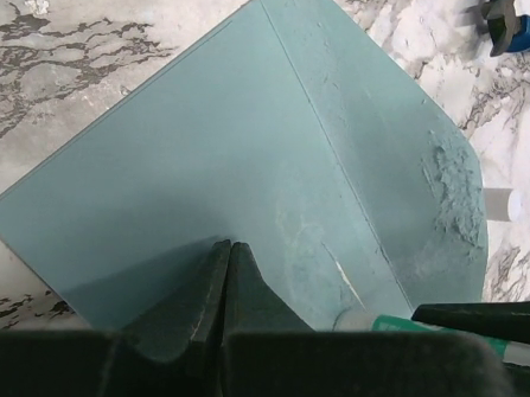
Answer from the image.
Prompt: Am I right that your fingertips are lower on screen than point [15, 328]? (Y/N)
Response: N

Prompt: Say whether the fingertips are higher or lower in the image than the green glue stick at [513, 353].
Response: higher

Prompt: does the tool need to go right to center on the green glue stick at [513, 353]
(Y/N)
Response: Y

